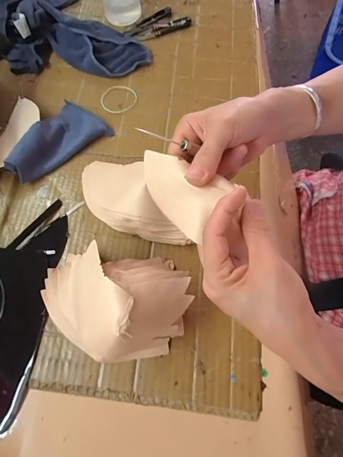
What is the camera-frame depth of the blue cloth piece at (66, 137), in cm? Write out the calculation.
Opposite edges: (7, 169), (97, 116)
Real size across the line of sight ≈ 15.1 cm
Size in pixels = √((97 - 7)² + (169 - 116)²) = 104 px
Focal length ≈ 300 px
Depth = focal length × real size / size in pixels = 300 × 15.1 / 104 = 43.6 cm
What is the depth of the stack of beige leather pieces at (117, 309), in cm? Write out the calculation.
Opposite edges: (42, 298), (194, 298)
Real size across the line of sight ≈ 15.8 cm
Size in pixels = 194 - 42 = 152 px
Depth = focal length × real size / size in pixels = 300 × 15.8 / 152 = 31.2 cm
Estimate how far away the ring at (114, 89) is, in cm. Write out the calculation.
Opposite edges: (99, 100), (137, 99)
Real size across the line of sight ≈ 6.0 cm
Size in pixels = √((137 - 99)² + (100 - 99)²) = 38 px
Depth = focal length × real size / size in pixels = 300 × 6.0 / 38 = 47.4 cm
